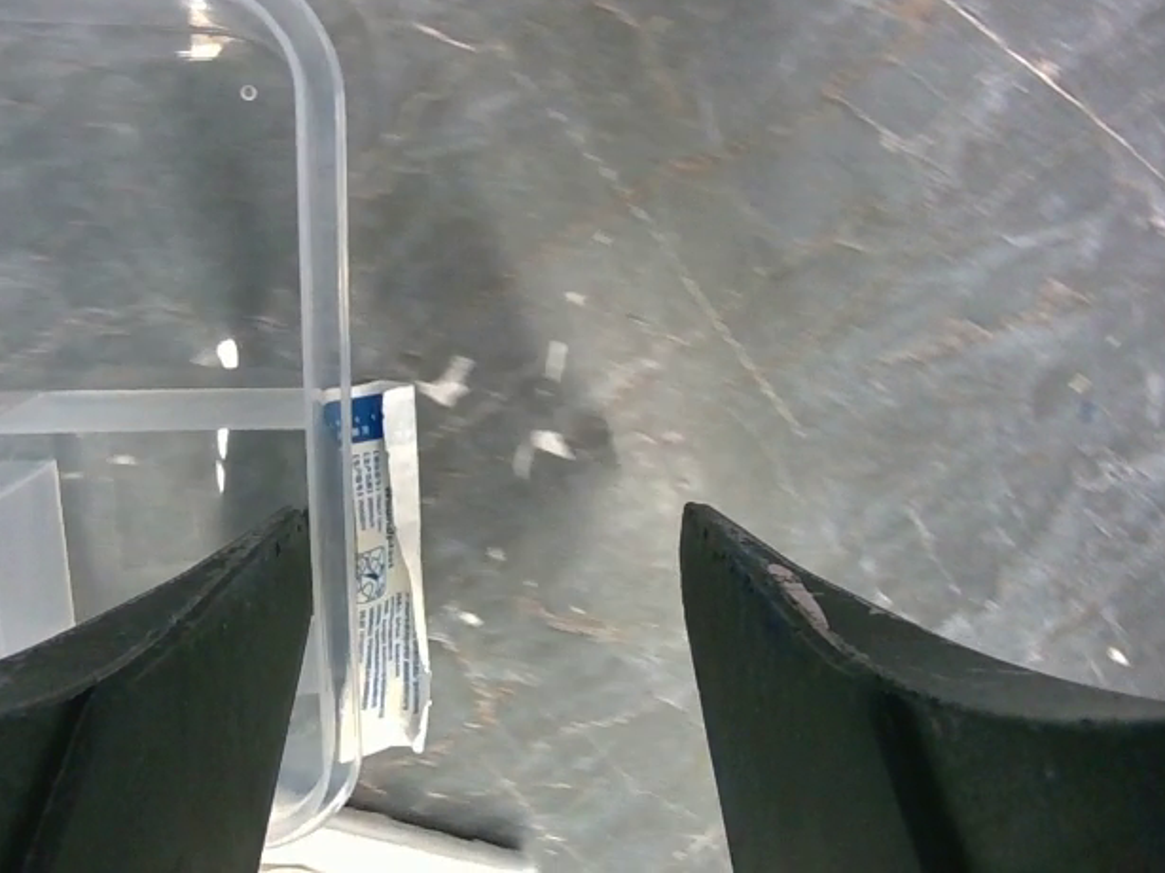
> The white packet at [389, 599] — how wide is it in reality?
1.3 cm.
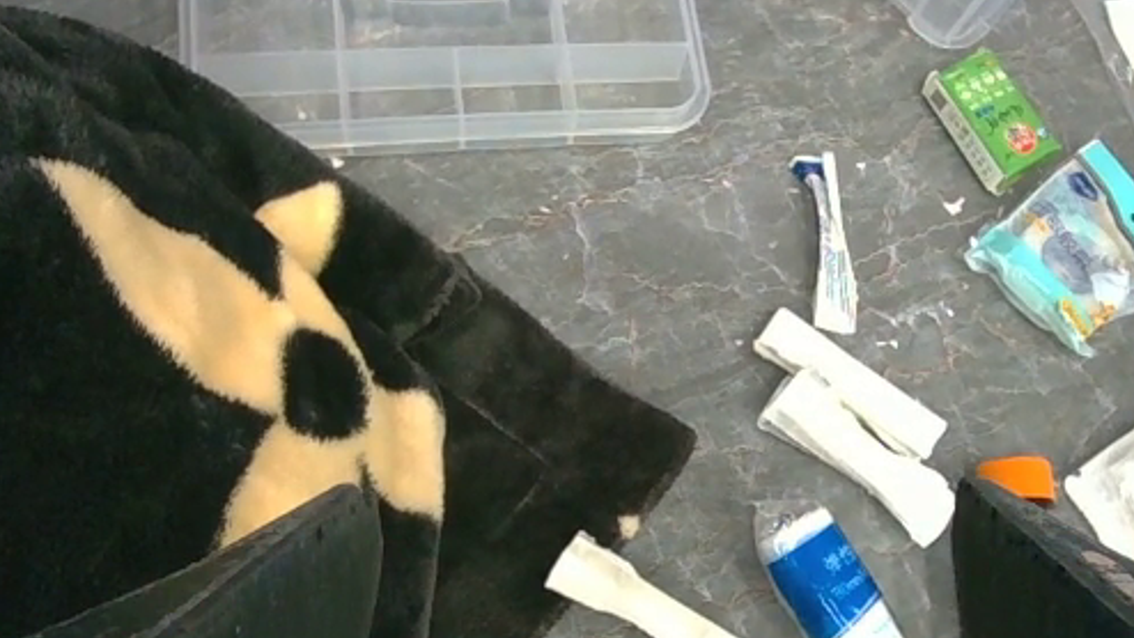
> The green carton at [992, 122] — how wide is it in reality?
3.8 cm.
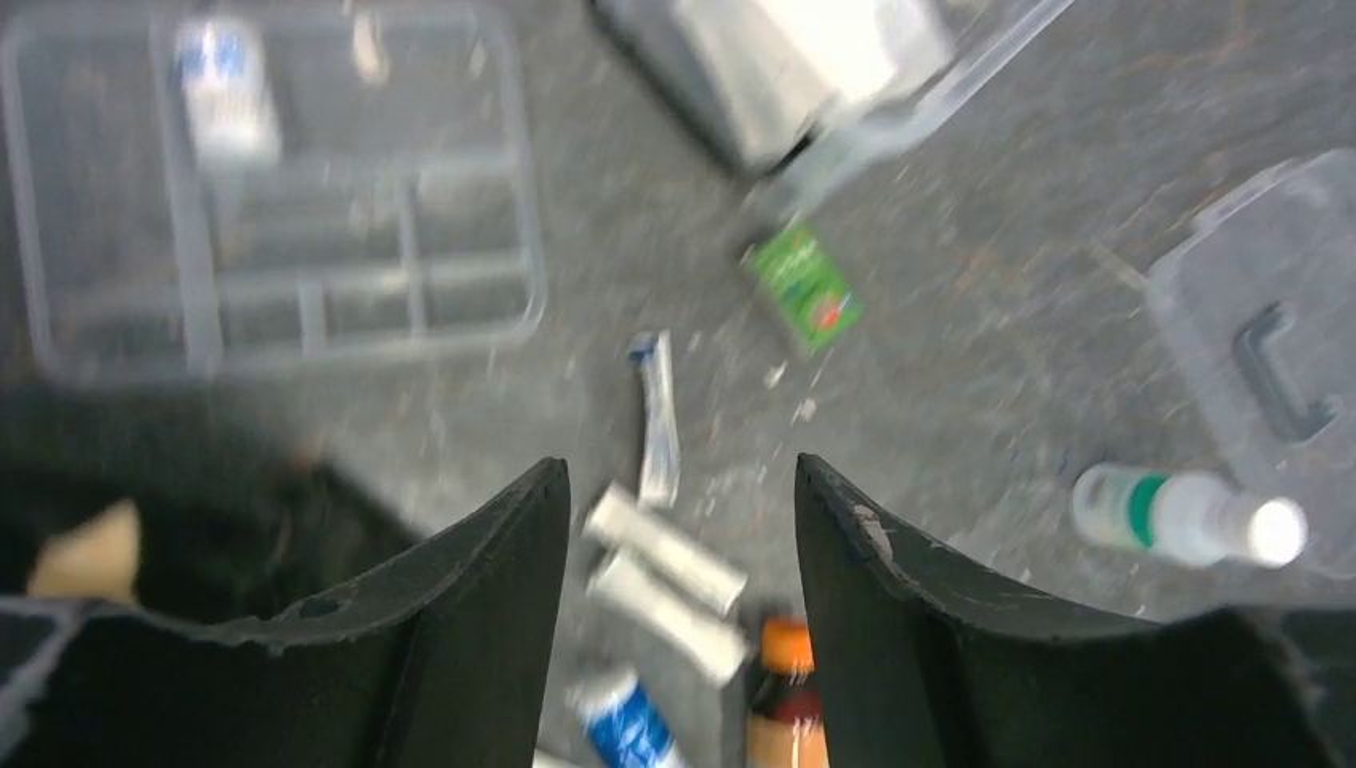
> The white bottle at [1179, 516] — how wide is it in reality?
4.6 cm.
